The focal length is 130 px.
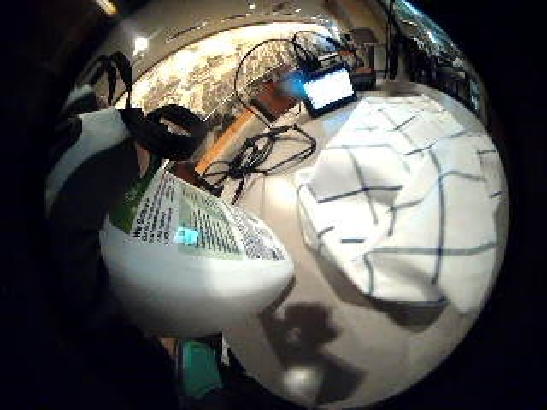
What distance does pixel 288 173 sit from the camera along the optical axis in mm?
230

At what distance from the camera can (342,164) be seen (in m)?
0.117

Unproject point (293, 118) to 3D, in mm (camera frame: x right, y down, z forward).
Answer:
(48, -245, 361)

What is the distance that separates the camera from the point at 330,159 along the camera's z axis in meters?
0.123

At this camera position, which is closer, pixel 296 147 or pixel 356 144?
pixel 356 144

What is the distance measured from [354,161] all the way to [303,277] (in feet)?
0.428

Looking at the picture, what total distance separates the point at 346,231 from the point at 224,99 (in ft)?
13.583

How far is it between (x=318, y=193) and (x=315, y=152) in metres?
0.113

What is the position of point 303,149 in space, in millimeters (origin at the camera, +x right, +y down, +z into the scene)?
(50, -95, 242)

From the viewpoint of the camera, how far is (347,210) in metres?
0.118

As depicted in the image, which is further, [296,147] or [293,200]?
[296,147]

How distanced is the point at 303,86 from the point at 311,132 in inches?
4.44

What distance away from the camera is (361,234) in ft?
0.327

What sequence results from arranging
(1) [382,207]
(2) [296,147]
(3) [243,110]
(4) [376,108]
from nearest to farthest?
(1) [382,207] < (4) [376,108] < (2) [296,147] < (3) [243,110]

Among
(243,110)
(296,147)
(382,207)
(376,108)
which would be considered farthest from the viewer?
(243,110)

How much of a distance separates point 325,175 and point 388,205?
0.070 meters

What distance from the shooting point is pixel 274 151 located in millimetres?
304

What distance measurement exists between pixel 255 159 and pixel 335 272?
0.906 feet

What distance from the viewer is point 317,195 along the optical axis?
140 millimetres

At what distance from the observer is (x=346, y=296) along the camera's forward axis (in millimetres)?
89

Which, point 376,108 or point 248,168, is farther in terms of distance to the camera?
point 248,168

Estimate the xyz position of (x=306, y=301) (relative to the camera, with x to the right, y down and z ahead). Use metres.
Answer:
(0.030, 0.106, 0.106)

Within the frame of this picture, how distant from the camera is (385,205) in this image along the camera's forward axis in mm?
96
